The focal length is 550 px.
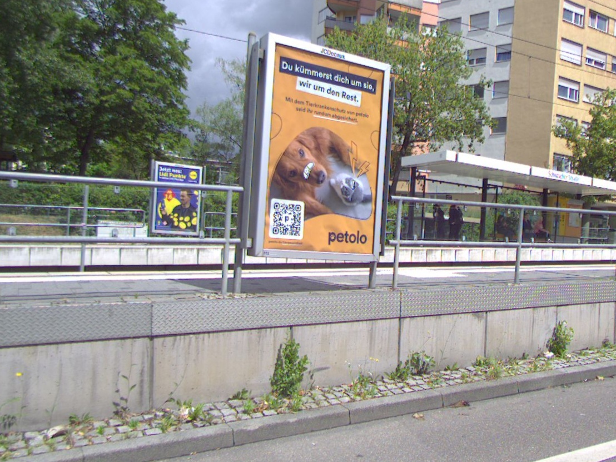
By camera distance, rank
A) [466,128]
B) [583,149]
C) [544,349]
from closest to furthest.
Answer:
1. [544,349]
2. [583,149]
3. [466,128]

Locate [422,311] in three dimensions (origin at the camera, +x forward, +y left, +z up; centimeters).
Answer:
(552, -117, -79)

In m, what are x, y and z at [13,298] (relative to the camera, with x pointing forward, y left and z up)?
(4.13, 2.17, -0.48)

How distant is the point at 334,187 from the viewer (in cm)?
513

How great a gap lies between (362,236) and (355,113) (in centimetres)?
112

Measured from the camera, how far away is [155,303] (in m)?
4.28

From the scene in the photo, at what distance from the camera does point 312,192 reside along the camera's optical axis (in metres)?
5.00

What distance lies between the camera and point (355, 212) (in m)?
5.24

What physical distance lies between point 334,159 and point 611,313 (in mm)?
4621

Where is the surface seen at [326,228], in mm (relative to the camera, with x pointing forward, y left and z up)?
(5079, -174, 24)

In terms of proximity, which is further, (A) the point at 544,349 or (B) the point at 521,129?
(B) the point at 521,129

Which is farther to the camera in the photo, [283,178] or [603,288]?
[603,288]

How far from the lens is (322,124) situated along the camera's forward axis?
5.05 metres

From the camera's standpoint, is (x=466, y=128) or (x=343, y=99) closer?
(x=343, y=99)

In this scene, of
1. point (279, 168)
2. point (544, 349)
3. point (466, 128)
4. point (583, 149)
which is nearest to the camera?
point (279, 168)

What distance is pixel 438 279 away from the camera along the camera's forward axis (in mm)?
6255

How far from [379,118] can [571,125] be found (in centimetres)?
3553

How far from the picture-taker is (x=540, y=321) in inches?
253

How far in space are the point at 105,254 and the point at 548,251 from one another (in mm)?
15192

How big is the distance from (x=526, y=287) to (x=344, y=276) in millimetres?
2116

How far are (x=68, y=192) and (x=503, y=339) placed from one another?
2064cm

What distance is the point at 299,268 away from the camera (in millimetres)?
6925

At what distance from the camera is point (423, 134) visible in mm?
37890
